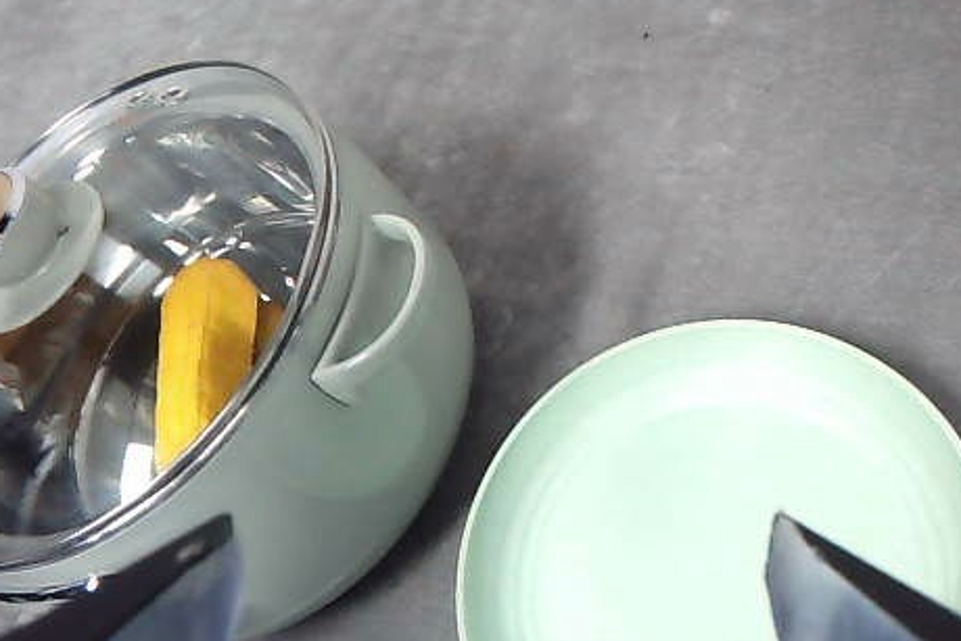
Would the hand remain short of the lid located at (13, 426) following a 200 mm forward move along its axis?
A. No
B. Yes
B
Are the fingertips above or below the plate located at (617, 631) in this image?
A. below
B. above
B
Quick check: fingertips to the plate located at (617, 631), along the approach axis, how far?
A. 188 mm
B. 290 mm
A
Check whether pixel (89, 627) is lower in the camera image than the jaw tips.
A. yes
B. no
A
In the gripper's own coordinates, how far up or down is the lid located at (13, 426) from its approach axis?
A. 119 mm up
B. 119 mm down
B
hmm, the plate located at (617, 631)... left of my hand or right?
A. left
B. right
B
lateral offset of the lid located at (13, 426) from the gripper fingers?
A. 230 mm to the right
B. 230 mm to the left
B
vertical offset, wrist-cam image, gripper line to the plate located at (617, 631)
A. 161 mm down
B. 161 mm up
A
